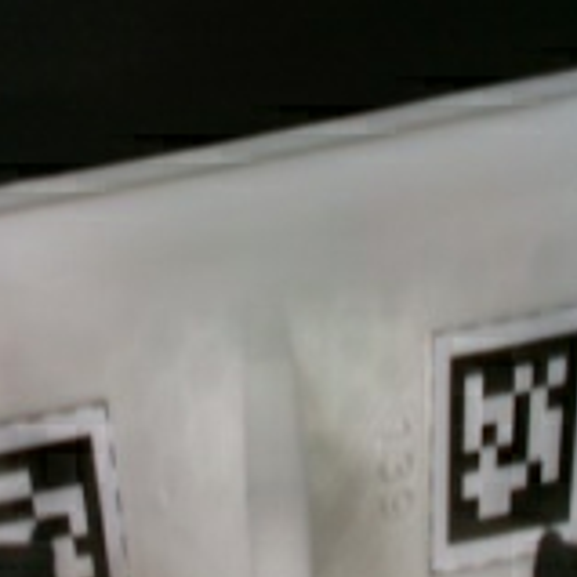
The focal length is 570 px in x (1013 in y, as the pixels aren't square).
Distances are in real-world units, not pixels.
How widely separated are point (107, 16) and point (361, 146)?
0.127 feet

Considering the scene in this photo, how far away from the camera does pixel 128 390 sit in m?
0.083

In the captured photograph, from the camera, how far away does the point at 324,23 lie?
8.6cm

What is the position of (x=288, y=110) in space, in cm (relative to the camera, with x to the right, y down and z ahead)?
(0.0, -1.6, 8.9)

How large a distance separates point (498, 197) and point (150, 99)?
0.051 meters

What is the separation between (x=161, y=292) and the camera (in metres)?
0.081

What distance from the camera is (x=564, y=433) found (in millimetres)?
91

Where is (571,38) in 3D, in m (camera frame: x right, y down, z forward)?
(0.043, -0.022, 0.090)

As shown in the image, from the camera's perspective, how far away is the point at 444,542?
0.308ft

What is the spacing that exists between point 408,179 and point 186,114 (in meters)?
0.034

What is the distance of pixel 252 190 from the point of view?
79mm

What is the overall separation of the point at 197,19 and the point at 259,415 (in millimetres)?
34

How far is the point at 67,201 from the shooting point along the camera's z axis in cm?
7.9

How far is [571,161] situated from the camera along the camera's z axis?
0.266ft

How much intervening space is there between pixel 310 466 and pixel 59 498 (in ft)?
0.126

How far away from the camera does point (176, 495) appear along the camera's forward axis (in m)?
0.088

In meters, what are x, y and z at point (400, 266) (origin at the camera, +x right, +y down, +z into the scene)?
(0.016, -0.002, 0.083)

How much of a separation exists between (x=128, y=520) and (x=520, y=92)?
70 mm
